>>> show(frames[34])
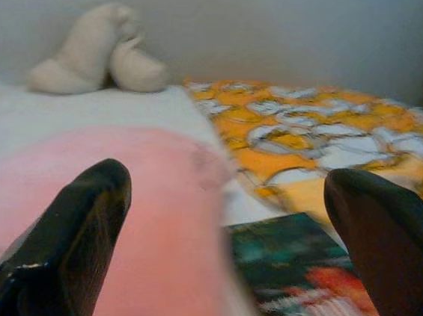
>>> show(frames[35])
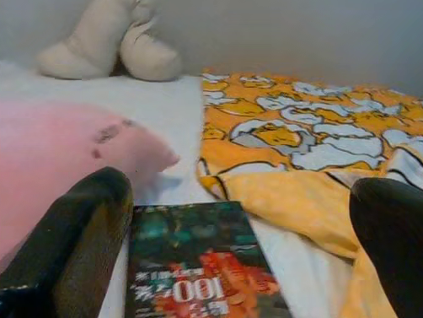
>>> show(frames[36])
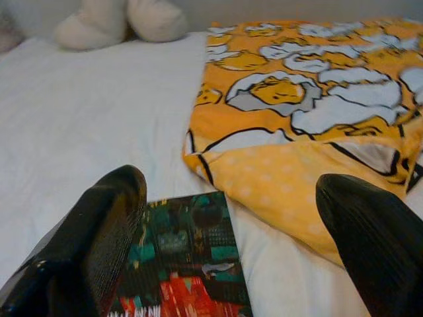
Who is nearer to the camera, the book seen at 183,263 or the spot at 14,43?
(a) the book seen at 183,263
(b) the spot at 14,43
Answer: (a)
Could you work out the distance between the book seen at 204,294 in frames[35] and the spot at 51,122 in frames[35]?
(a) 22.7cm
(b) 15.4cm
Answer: (a)
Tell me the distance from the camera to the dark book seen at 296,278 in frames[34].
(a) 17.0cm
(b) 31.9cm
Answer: (b)
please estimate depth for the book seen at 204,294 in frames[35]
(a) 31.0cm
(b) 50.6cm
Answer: (a)
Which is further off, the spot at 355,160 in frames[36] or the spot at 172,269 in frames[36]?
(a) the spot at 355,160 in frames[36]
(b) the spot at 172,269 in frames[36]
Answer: (a)
